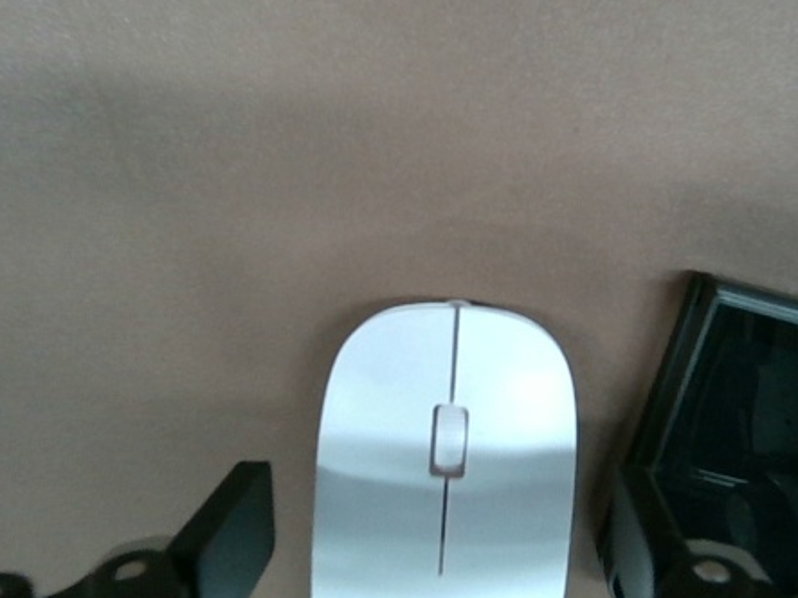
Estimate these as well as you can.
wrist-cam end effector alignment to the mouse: Right 2 millimetres and up 26 millimetres.
